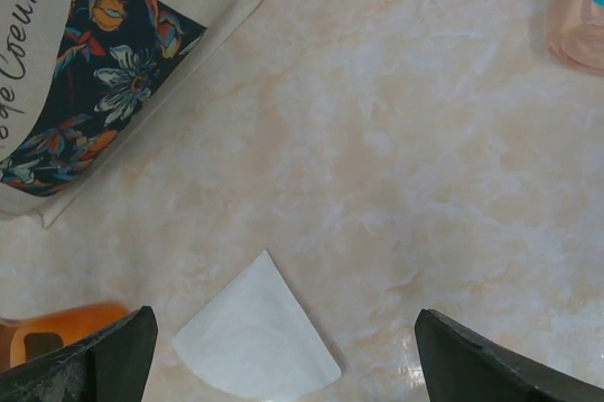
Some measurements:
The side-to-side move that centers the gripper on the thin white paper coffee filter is 3 cm to the left.
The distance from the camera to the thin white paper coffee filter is 35 cm.
